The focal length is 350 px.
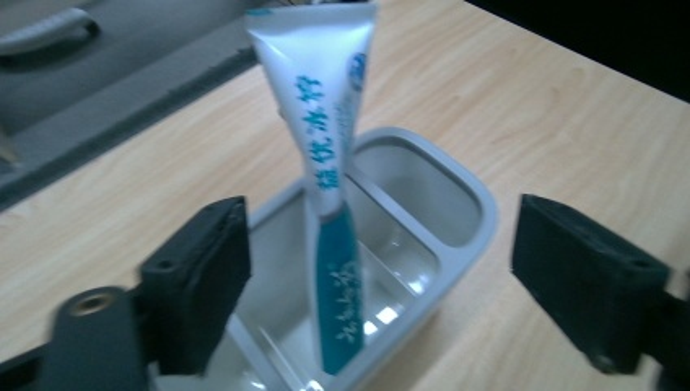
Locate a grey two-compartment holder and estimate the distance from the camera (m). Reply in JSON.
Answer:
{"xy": [479, 214], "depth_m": 0.152}

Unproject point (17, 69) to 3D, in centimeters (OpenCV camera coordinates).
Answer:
(-129.8, -50.0, 138.9)

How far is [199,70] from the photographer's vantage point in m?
1.327

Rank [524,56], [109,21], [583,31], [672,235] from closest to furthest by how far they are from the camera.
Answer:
[672,235] → [524,56] → [583,31] → [109,21]

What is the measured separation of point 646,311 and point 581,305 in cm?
1.0

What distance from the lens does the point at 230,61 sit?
1348mm

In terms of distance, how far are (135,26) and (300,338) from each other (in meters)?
1.739

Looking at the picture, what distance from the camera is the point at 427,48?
38.1 centimetres

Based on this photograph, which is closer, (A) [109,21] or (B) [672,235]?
(B) [672,235]

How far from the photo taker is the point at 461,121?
32.4 centimetres

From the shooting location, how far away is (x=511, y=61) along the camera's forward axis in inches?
14.28

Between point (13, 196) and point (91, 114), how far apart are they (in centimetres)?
35.0

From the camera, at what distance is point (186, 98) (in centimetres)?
125.1

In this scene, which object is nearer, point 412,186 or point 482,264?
point 412,186

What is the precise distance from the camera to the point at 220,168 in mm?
310

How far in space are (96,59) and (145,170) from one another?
4.763ft

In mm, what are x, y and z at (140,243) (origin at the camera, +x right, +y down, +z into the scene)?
(-161, 38, 276)

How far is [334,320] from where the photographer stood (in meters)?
0.161
